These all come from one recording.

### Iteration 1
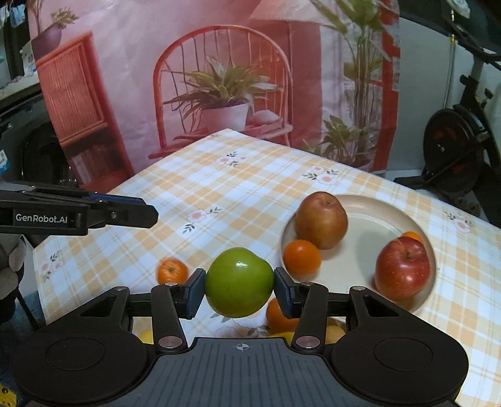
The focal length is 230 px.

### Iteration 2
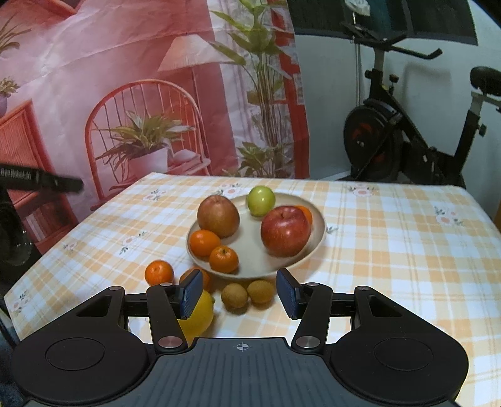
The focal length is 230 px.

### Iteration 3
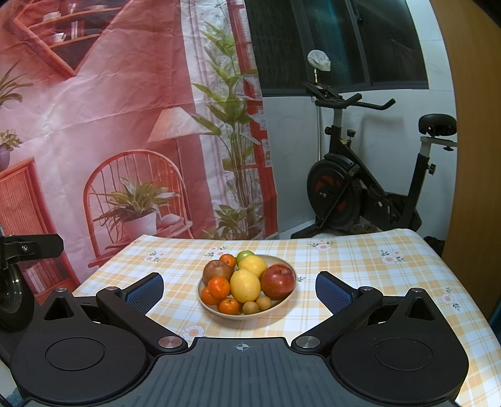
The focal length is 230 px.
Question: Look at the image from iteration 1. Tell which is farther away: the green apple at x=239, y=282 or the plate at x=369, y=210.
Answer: The plate

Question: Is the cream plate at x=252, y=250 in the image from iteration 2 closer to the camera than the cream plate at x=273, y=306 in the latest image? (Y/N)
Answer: Y

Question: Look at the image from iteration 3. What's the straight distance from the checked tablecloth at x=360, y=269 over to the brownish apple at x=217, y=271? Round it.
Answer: 0.30 metres

